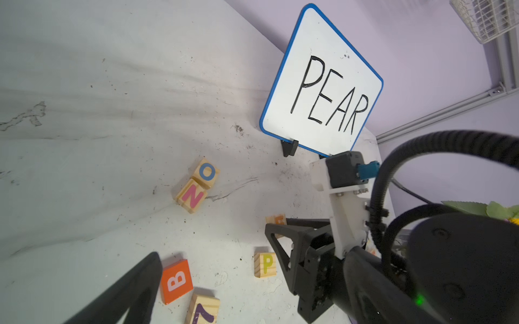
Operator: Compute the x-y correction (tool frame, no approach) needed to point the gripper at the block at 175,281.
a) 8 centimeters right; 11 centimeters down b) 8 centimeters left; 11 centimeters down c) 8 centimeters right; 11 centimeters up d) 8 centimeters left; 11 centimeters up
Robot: b) 8 centimeters left; 11 centimeters down
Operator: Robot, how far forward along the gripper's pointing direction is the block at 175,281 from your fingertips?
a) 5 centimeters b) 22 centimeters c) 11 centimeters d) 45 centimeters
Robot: a) 5 centimeters
